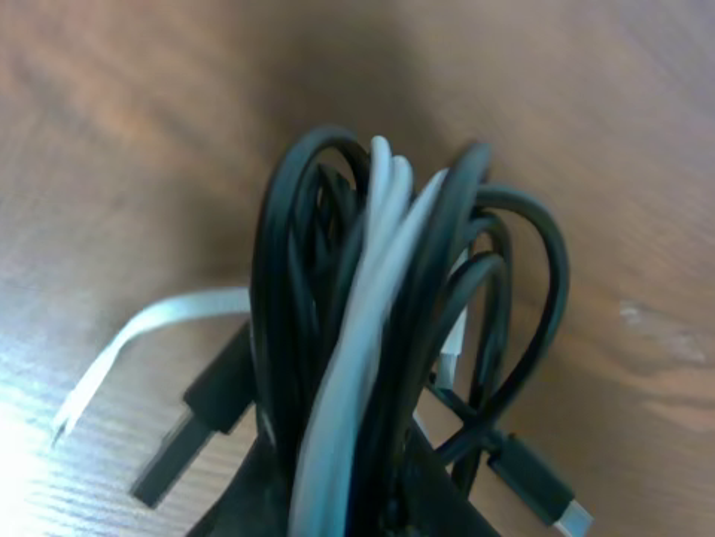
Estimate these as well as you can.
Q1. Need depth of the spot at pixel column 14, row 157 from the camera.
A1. The camera is 155 millimeters from the spot at pixel column 14, row 157.

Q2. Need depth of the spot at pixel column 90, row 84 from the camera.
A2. The camera is 166 millimeters from the spot at pixel column 90, row 84.

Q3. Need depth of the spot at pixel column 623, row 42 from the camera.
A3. The camera is 291 millimeters from the spot at pixel column 623, row 42.

